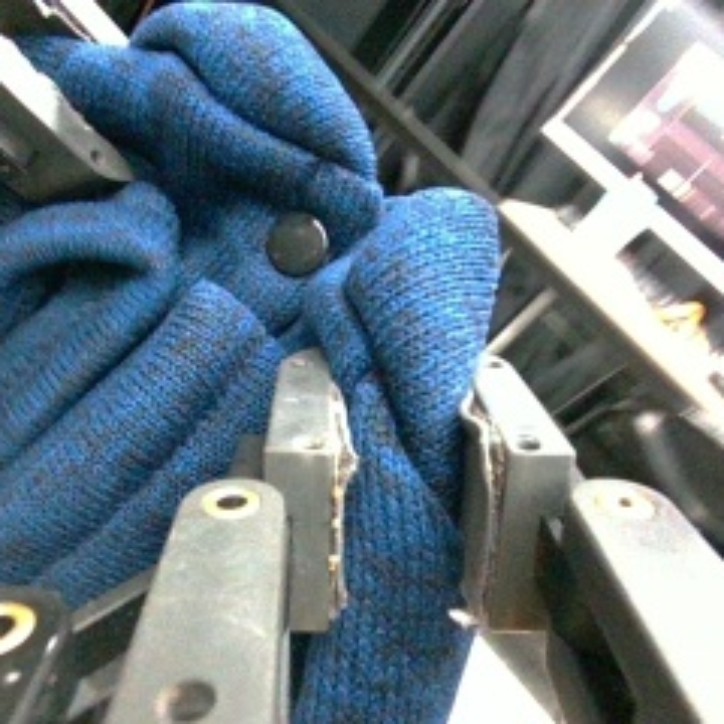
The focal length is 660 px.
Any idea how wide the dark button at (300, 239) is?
1.1cm.
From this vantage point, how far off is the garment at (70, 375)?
11.9cm.
